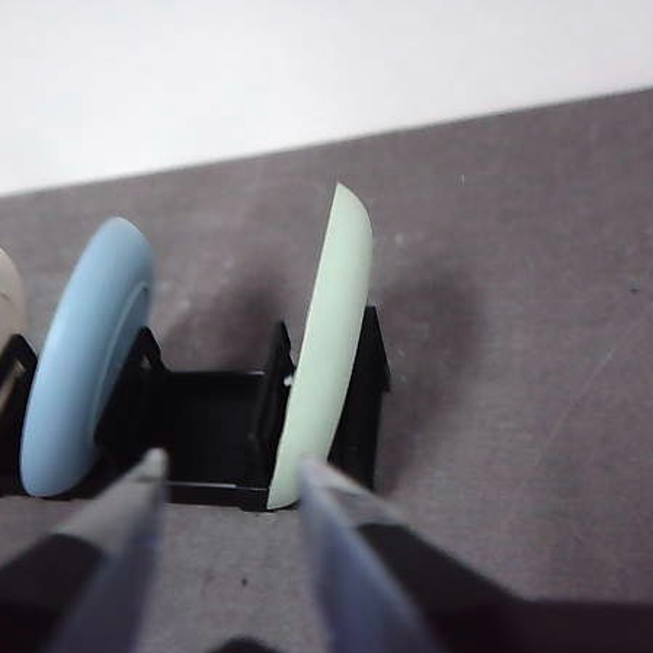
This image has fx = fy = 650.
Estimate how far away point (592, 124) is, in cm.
63.3
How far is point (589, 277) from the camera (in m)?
0.506
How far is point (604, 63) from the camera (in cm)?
64.5
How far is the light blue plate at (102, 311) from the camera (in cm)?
41.9
